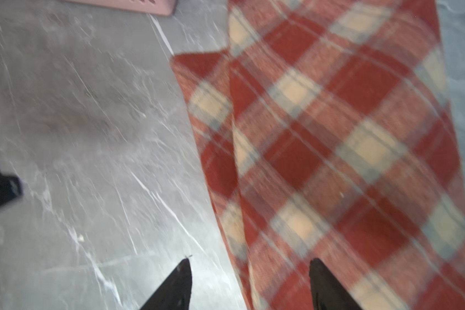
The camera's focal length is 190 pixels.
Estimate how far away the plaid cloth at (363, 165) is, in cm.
17.6
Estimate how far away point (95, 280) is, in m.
0.21
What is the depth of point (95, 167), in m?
0.23
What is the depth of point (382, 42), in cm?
17.8
